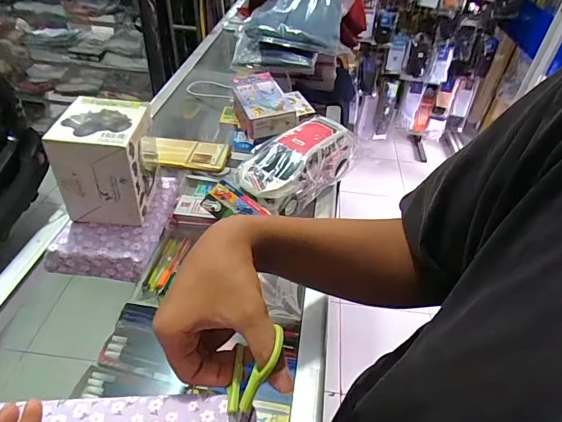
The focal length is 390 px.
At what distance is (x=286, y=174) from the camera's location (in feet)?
1.740

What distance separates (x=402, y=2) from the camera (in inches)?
78.58

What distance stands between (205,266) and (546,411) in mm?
231

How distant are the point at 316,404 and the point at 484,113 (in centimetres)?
249.0

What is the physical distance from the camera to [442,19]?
2.023 meters

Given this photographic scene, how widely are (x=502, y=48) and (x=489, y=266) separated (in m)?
2.343

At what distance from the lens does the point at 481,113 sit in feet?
7.820

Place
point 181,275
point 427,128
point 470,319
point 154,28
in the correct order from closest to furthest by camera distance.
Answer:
point 470,319
point 181,275
point 154,28
point 427,128

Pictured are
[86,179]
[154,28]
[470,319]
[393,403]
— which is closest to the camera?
[470,319]

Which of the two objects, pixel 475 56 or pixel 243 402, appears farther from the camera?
pixel 475 56

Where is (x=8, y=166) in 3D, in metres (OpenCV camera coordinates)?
(-0.996, -0.161, 1.430)

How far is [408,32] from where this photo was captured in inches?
83.37

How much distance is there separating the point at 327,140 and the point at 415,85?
1.909 m

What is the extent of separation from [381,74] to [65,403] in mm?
2300

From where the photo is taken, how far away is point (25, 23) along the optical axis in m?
1.970

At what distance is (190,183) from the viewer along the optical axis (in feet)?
2.949

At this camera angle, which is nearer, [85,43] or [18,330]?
[18,330]

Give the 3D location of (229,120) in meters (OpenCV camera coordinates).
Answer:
(-0.147, -0.258, 1.108)

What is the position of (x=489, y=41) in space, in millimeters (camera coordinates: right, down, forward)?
(1113, -904, 2066)

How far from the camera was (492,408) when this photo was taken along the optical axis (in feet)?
0.778

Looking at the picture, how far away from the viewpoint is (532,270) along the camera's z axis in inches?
9.27

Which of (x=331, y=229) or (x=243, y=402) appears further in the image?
(x=331, y=229)

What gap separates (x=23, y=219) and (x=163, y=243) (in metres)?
0.920
